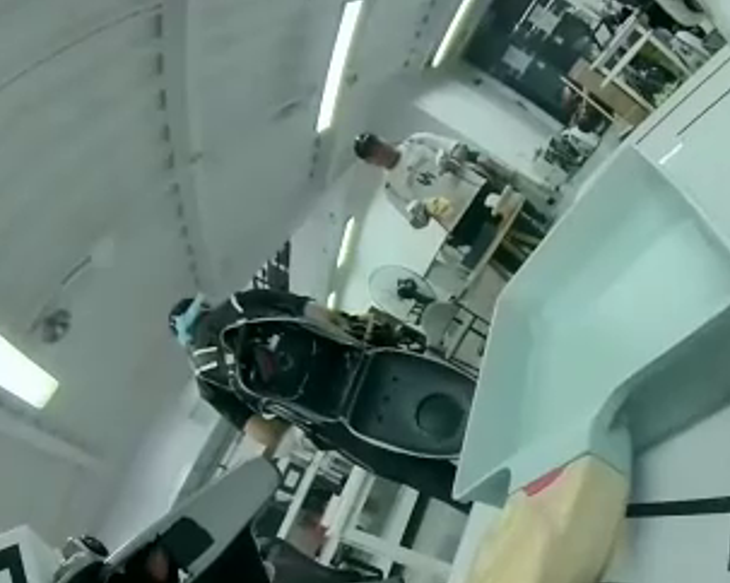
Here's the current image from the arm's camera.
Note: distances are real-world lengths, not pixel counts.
How far is pixel (162, 271) away from pixel (222, 172)? Reply in plain English.

It comes to 3.2 feet.

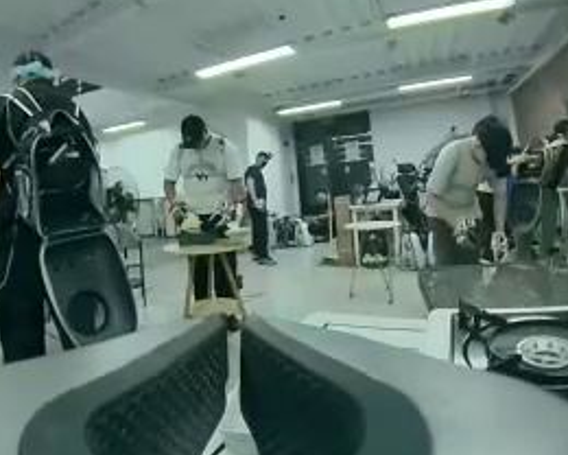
How far is pixel (247, 42) away from pixel (271, 292)? Reply in plain English.

It comes to 10.1 feet.

